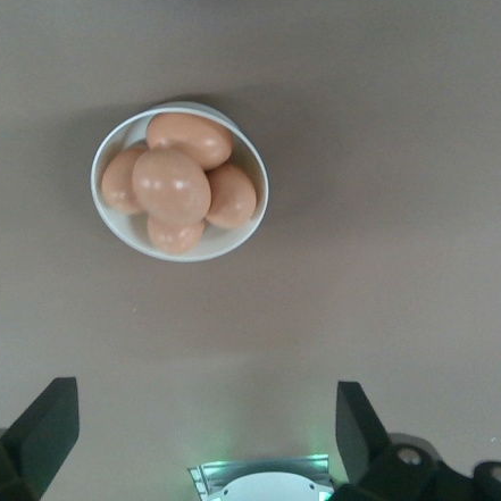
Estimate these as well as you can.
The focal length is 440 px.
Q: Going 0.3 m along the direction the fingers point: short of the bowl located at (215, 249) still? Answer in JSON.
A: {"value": false}
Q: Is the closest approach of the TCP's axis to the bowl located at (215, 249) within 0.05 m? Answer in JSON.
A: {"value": true}
